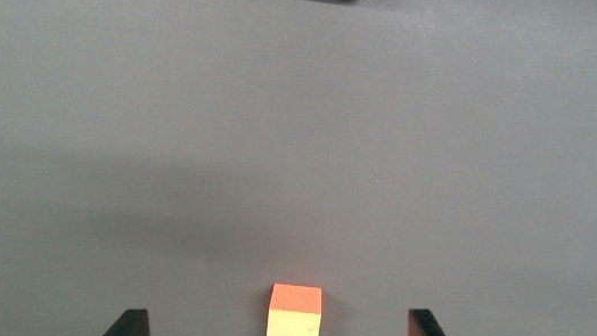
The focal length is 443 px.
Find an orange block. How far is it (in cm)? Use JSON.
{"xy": [295, 320], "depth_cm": 50.1}
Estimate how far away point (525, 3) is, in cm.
46.7
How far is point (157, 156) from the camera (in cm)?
52.4
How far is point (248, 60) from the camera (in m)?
0.494
